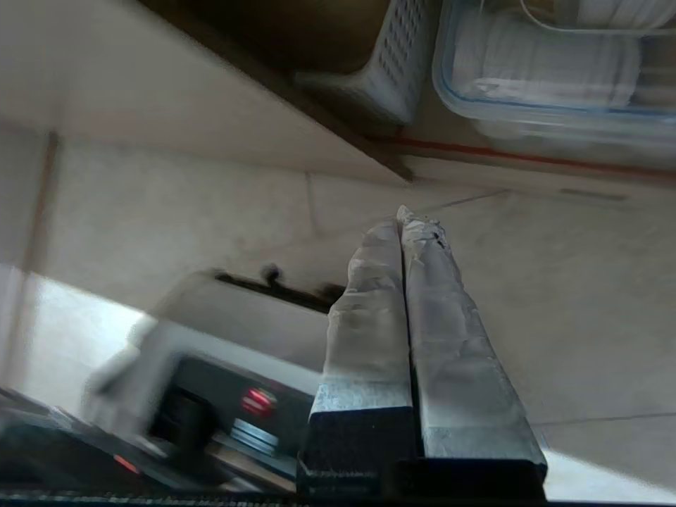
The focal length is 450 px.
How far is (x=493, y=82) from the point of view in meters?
0.383

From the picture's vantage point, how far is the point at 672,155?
44.5cm

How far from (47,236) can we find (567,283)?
1087 millimetres

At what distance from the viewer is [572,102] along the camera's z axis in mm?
354

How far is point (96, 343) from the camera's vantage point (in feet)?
3.217

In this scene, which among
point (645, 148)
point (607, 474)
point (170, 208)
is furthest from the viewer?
point (170, 208)

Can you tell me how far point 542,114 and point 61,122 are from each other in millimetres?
678

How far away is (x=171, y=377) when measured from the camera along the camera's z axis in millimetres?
564

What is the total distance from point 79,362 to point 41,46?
87.1cm

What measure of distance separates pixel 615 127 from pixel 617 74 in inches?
1.69

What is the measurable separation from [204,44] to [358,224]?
51.9cm

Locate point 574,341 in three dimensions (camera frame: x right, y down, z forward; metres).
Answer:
(0.327, 0.122, 0.607)

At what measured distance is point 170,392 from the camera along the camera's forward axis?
564 mm

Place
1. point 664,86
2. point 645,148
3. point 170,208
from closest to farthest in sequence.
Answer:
point 664,86
point 645,148
point 170,208

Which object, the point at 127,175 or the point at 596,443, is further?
the point at 127,175

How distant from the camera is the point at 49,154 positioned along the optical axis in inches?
41.98

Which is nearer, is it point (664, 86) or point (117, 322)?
point (664, 86)

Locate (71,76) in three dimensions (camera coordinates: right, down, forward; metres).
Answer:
(-0.209, -0.139, 0.368)

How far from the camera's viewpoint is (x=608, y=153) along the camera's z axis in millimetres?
484

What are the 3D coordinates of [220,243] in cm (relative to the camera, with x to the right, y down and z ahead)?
(-21.9, -1.7, 86.9)

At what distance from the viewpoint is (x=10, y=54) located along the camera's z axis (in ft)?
1.087

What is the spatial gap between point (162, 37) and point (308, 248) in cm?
56.2

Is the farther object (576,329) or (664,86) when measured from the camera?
(576,329)
